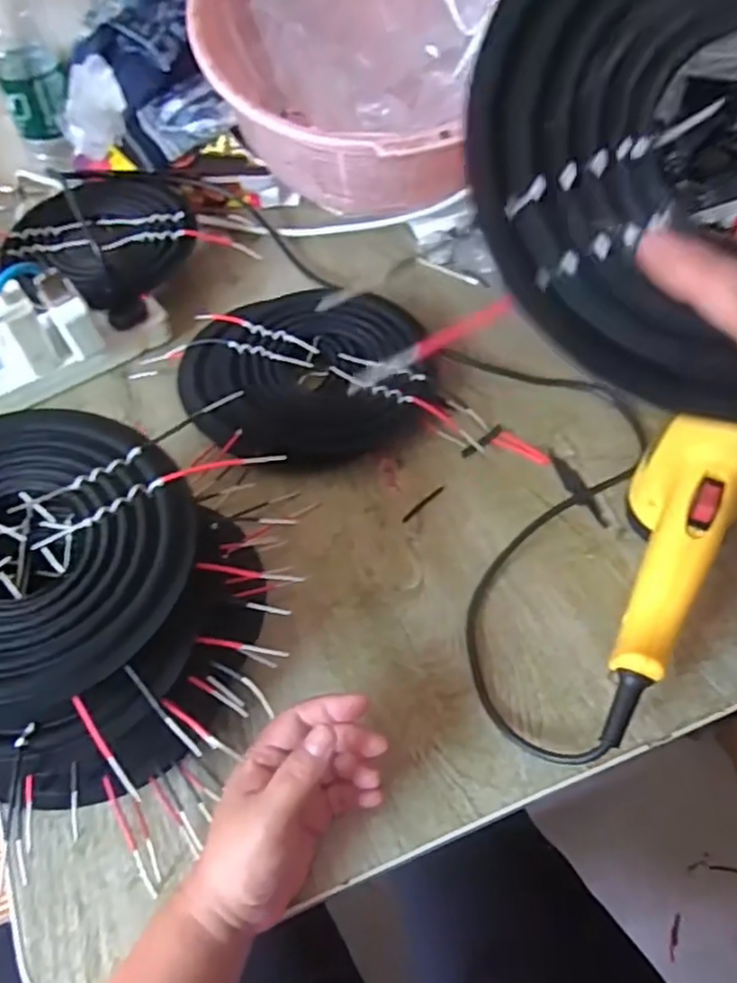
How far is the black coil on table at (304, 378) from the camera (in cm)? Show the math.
Edge pixels: (176, 379), (437, 379)
Real size ≈ 21.9 cm
Size in the image = 437 - 176 = 261 px
Focal length ≈ 680 px
Distance = focal length · real size / size in the image = 680 · 21.9 / 261 = 57.1 cm
